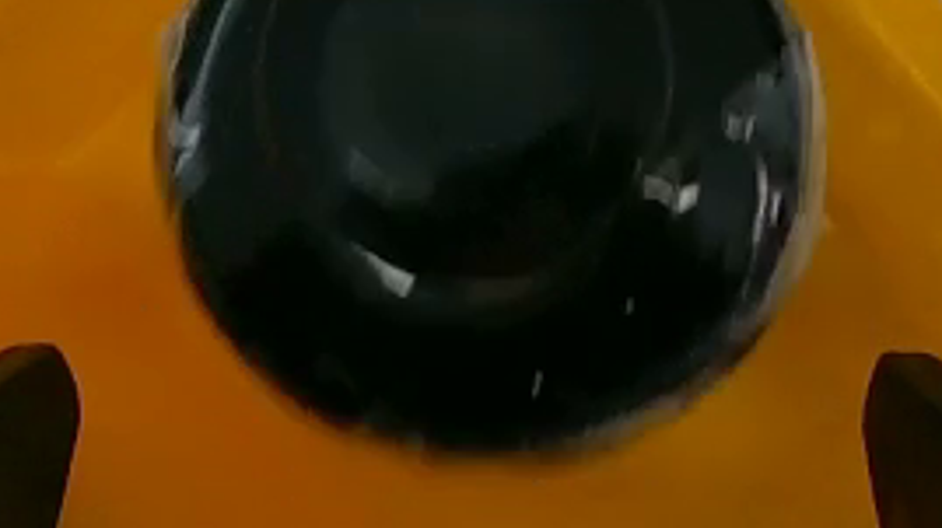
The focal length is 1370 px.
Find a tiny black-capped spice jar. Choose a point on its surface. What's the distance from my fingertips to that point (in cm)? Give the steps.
Where the fingertips would meet: pixel (467, 377), depth ≈ 14.9 cm
Tiny black-capped spice jar: pixel (488, 138), depth ≈ 10.9 cm
Ahead = object depth - fingertip depth = 10.9 - 14.9 = -4.0 cm
Right of the fingertips ≈ 0.3 cm
Down from the fingertips ≈ -2.4 cm
Distance = √(ahead² + right² + down²) = √((-4.0)² + 0.3² + (-2.4)²) = 4.7 cm
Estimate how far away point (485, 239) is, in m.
0.109
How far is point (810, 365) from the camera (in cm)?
21.7
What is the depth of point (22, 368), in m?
0.138
